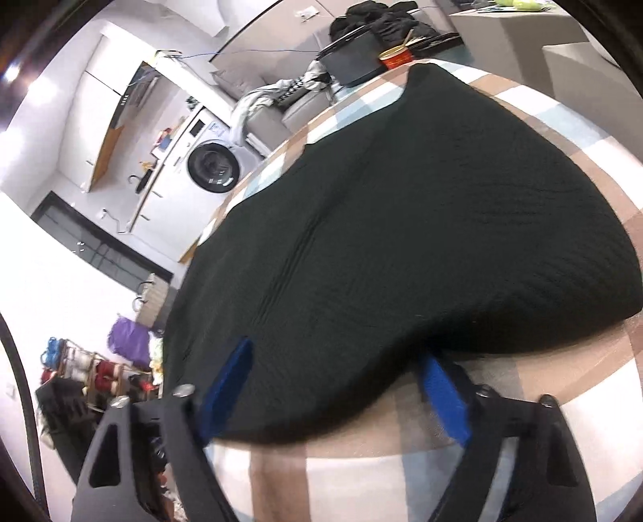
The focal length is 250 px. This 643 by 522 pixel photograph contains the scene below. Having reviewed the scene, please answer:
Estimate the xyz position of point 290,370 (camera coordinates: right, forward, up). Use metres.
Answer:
(-0.030, 0.167, -0.067)

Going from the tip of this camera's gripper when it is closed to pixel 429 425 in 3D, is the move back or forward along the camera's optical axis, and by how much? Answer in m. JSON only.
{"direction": "back", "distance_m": 0.029}

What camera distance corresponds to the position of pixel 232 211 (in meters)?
0.431

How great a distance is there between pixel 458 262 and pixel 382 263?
0.051 meters

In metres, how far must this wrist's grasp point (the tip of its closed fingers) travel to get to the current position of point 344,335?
0.023

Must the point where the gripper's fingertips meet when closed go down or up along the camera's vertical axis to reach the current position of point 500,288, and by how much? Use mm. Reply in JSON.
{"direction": "up", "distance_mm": 32}

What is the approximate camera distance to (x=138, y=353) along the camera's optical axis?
1292 mm

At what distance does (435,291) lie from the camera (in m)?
0.123

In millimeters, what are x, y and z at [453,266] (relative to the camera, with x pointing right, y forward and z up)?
(65, 121, 6)

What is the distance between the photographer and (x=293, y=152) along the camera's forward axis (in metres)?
0.457

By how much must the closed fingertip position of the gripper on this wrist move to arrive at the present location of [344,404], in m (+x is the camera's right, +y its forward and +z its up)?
(0.006, 0.002, -0.038)

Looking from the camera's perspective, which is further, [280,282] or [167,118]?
[167,118]

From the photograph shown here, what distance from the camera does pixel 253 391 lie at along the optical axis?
0.596ft

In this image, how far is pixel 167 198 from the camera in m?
2.129

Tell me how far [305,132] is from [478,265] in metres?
0.518

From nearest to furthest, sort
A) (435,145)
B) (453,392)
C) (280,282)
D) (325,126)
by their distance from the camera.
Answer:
(453,392) → (435,145) → (280,282) → (325,126)

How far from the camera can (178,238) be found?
8.577ft

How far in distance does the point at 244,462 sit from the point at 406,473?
0.143 m

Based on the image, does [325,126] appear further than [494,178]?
Yes

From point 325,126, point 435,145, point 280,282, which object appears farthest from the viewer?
point 325,126

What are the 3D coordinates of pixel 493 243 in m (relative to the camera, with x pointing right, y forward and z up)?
(0.085, 0.109, 0.018)

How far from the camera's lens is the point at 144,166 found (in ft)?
6.340

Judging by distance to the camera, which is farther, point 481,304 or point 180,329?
point 180,329

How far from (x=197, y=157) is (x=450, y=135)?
2.316 meters

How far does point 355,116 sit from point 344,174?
8.43 inches

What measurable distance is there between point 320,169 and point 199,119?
2.084 meters

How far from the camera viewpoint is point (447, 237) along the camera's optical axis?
0.131 meters
